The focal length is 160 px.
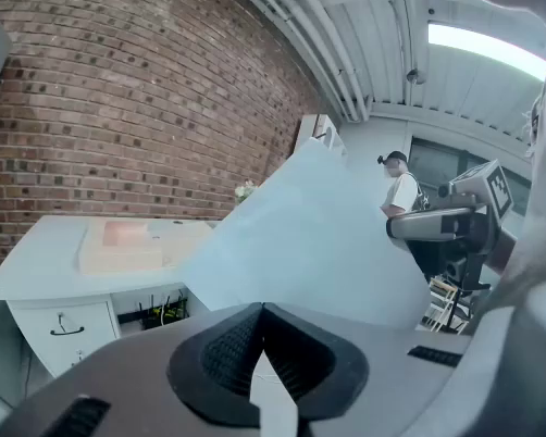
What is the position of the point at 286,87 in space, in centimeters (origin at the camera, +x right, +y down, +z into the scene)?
(14.8, -127.5, 135.8)

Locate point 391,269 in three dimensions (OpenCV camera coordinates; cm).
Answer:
(14.4, 6.1, 17.3)

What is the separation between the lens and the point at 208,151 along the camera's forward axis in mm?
1003

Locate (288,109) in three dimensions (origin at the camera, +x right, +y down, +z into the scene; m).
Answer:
(0.169, -1.097, 1.479)

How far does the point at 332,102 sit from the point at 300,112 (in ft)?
3.25

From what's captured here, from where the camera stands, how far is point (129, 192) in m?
0.70

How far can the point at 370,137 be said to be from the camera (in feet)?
7.44

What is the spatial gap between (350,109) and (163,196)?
2.65 m

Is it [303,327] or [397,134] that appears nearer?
[303,327]

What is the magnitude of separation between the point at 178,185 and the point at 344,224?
1016 mm

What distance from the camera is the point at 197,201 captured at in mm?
1054

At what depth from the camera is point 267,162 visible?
1.48 meters

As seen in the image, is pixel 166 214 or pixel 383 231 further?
pixel 166 214

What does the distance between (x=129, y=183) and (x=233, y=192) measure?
0.74 metres

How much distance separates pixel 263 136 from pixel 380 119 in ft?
7.25

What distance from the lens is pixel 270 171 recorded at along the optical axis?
1.54 m

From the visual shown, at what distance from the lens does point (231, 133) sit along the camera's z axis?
1.09 m

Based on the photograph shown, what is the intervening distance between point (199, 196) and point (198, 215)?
141 mm

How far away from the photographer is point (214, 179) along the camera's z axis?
3.644 feet

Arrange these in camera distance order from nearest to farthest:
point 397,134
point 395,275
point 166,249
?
1. point 395,275
2. point 166,249
3. point 397,134

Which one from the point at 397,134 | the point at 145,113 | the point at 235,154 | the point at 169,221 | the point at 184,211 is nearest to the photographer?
the point at 145,113

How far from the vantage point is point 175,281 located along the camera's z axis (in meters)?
0.44

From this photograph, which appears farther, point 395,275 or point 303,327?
point 395,275
